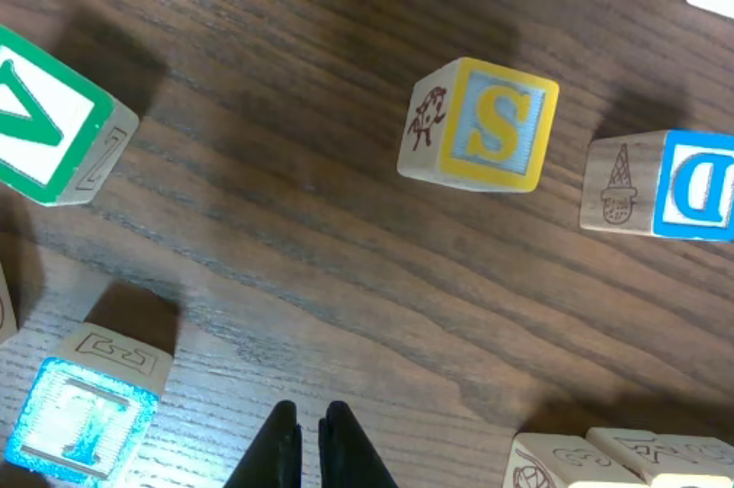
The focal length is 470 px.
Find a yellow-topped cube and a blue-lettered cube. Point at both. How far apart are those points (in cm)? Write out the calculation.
Yellow-topped cube: pixel (481, 108), depth ≈ 12.2 cm
Blue-lettered cube: pixel (96, 389), depth ≈ 11.7 cm
Difference in the image plane ≈ 12.1 cm
Depth difference = 12.2 − 11.7 = 0.5 cm
Distance = √(difference in the image plane² + depth difference²) = √(12.1² + 0.5²) = 12.1 cm
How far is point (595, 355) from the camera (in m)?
0.173
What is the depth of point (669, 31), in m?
0.159
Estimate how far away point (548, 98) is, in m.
0.124
